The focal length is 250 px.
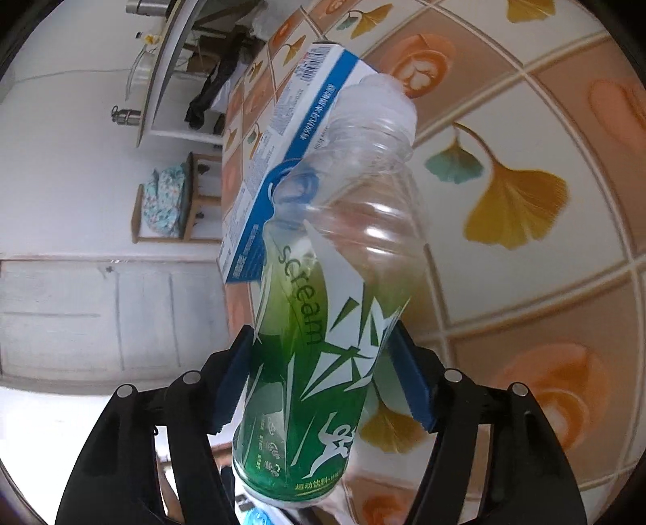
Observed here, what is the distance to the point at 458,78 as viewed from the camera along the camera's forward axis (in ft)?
0.294

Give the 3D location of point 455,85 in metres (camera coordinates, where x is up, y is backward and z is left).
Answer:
(0.098, -0.092, -0.073)

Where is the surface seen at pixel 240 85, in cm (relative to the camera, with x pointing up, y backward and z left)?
(36.1, -38.0, 15.8)

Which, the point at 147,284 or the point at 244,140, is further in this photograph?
the point at 147,284

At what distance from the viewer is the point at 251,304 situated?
10.23 inches

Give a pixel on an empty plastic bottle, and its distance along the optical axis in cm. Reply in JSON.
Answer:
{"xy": [323, 324], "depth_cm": 8.1}

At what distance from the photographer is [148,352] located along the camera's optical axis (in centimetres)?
125.2

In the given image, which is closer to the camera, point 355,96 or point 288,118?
point 355,96

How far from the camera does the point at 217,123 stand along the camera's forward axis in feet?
4.245

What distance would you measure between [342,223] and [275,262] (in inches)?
1.11

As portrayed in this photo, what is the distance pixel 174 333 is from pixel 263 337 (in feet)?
5.451

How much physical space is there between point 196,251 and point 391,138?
1.668 m

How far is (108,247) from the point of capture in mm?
1141

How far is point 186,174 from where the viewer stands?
3.678 ft

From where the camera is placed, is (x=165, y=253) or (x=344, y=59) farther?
(x=165, y=253)

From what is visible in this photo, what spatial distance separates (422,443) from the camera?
10.4 centimetres

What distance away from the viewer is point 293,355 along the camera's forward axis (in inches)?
3.28

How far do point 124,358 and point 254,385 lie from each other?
5.544 ft
